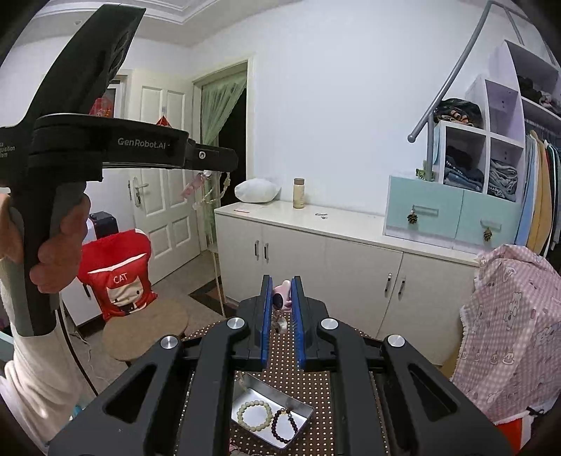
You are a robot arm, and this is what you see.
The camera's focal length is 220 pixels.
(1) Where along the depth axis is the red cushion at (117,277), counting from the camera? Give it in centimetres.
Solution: 81.2
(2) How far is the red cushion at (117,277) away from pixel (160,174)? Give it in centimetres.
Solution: 122.5
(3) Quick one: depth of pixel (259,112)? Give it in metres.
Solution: 1.549
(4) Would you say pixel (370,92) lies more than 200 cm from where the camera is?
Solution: No
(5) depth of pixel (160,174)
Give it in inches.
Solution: 68.4
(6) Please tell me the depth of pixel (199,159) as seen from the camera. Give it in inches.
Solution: 5.3
